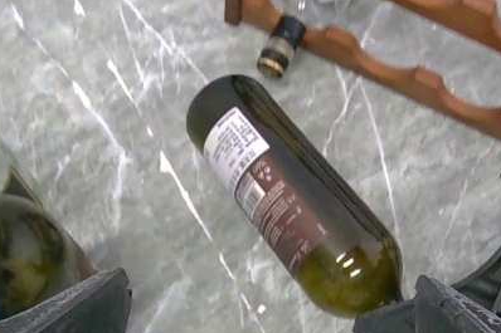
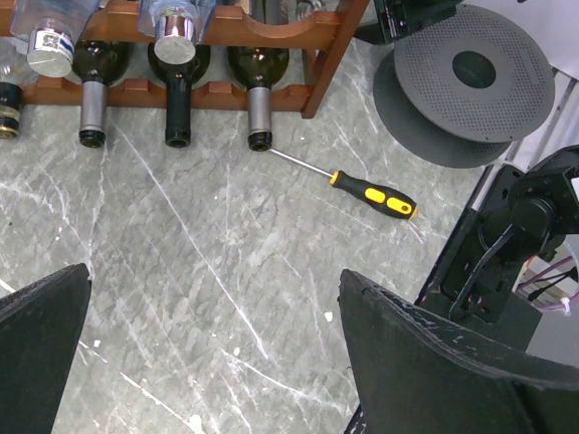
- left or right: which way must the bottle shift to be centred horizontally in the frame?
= right
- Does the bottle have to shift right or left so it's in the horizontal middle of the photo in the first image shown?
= left
